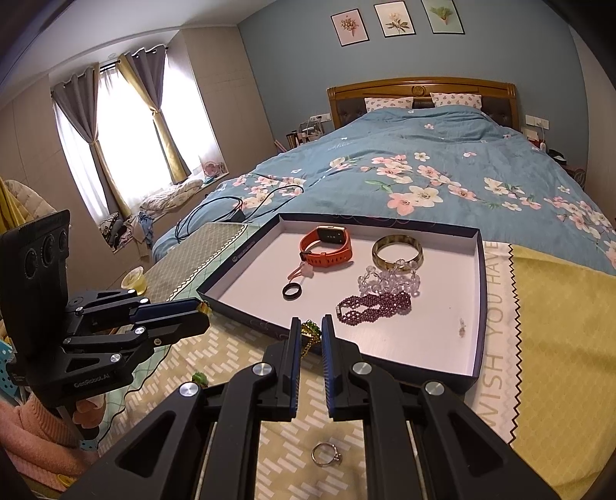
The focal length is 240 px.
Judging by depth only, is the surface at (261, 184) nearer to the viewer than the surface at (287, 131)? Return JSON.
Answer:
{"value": true}
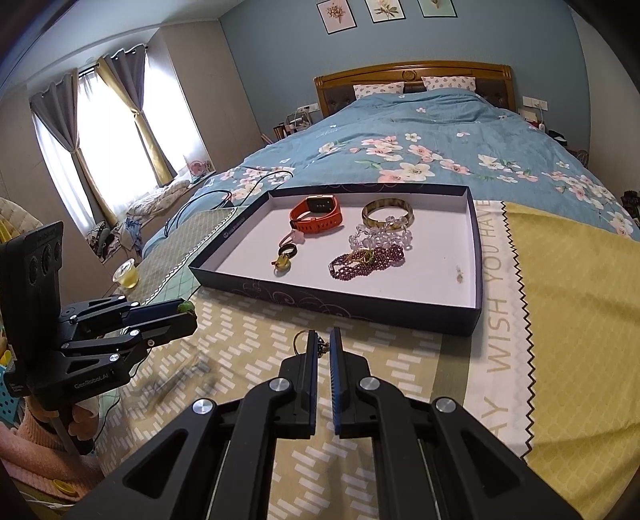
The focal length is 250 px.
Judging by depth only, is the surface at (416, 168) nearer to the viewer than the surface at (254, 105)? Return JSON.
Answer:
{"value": true}
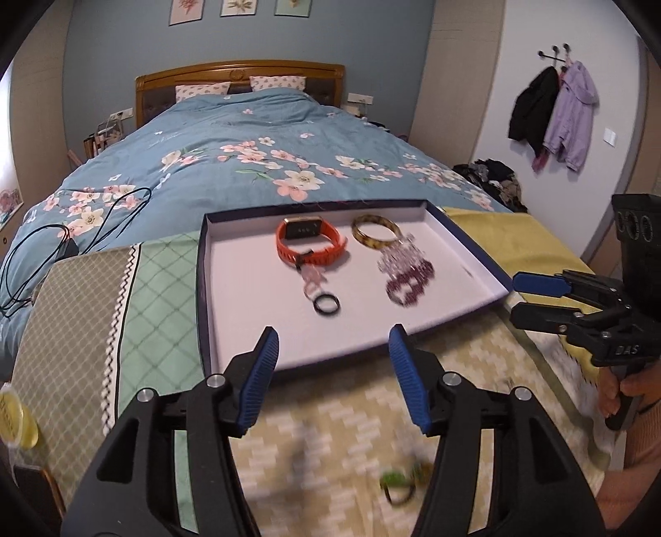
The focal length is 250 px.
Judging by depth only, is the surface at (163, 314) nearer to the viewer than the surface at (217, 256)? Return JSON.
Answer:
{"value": true}
